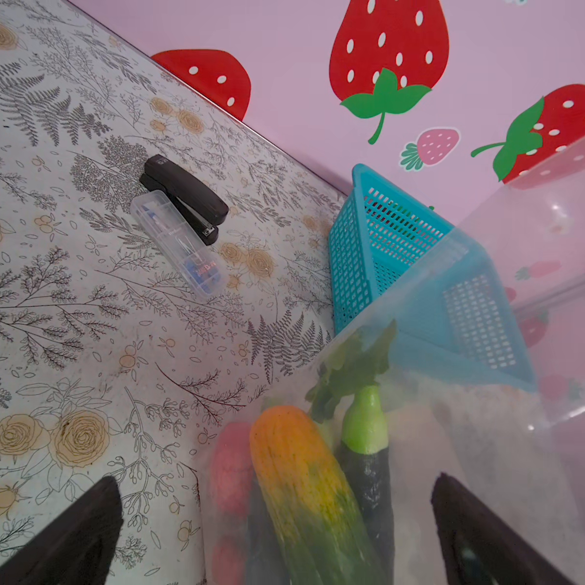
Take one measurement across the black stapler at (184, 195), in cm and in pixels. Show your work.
Actual size ≈ 10.0 cm
Edges: (147, 159), (216, 225)
Size in pixels = √((216 − 147)² + (225 − 159)²) = 95 px
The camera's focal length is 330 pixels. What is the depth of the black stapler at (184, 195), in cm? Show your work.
Distance from the camera = focal length × actual size / size in pixels = 330 × 10.0 / 95 = 34.7 cm
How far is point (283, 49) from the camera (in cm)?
48.5
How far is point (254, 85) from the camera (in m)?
0.527
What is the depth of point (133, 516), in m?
0.251
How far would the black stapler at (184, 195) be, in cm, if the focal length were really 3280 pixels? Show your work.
Distance from the camera = focal length × actual size / size in pixels = 3280 × 10.0 / 95 = 345.3 cm
